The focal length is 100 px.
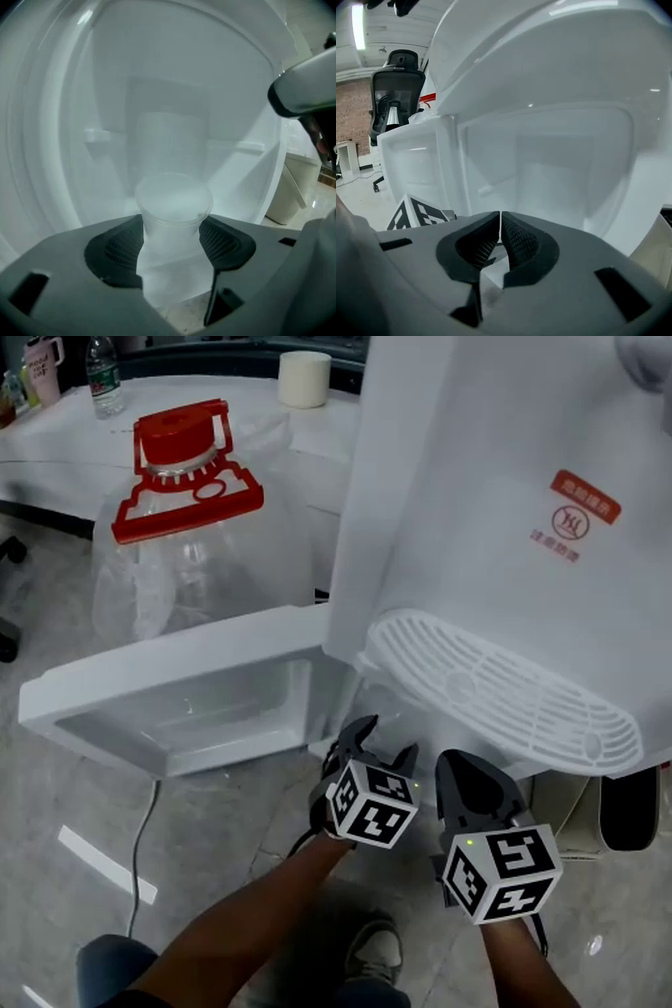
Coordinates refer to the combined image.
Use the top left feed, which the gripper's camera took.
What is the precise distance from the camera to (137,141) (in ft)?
0.658

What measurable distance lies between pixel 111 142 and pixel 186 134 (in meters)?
0.163

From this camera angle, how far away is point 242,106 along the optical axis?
0.153 m

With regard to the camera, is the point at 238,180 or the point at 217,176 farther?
the point at 217,176

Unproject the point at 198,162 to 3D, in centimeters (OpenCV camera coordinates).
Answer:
(8.1, -1.5, 24.9)

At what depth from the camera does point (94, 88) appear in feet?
0.451

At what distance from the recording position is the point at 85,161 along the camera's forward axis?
167mm

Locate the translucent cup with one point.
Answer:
[172, 211]

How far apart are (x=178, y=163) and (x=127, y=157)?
119 millimetres

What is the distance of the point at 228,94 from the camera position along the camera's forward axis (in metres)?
0.174

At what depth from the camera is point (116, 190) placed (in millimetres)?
206

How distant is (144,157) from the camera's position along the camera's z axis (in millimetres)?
215

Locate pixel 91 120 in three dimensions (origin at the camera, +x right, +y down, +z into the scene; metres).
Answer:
(-0.150, -0.091, 0.156)

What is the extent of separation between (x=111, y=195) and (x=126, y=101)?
0.668 feet

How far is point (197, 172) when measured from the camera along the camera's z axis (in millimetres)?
256

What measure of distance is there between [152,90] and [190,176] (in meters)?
0.222

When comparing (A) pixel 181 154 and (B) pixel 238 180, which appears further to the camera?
(A) pixel 181 154
